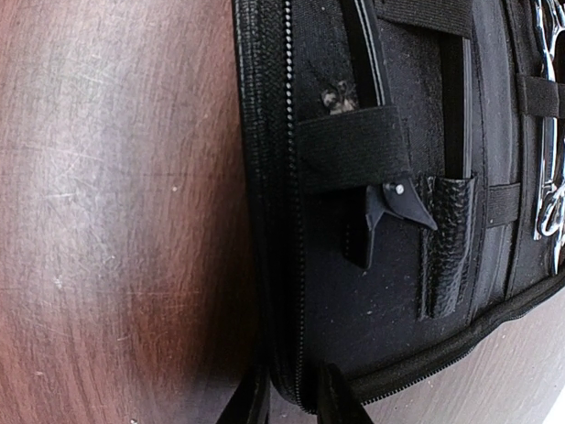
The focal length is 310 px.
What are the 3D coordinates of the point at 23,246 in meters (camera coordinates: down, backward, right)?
(0.009, -0.062, -0.069)

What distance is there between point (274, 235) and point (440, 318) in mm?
80

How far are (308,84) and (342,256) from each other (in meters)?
0.051

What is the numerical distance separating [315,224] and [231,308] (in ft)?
0.111

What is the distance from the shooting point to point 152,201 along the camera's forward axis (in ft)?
0.240

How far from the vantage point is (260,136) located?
0.248 ft

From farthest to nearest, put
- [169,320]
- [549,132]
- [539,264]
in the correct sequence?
[539,264]
[549,132]
[169,320]

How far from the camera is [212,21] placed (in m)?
0.068

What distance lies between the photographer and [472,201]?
9.8 centimetres

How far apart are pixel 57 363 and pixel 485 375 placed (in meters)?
0.227

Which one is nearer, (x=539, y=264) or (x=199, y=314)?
(x=199, y=314)

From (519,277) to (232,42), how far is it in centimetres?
17.3

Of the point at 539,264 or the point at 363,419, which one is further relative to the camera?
the point at 539,264

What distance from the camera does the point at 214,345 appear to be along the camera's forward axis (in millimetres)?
86

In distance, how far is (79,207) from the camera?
67 mm

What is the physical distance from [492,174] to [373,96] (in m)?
0.070

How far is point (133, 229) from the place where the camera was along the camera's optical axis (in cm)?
7.2

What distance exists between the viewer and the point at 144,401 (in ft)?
0.267

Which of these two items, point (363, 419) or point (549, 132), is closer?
point (363, 419)

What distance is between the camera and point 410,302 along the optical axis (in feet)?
0.345

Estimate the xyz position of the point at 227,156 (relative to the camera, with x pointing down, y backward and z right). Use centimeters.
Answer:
(-1.4, -7.7, -1.4)

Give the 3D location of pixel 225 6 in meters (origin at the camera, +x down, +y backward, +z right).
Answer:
(-0.054, -0.069, -0.015)

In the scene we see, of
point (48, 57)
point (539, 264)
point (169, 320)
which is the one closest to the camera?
point (48, 57)
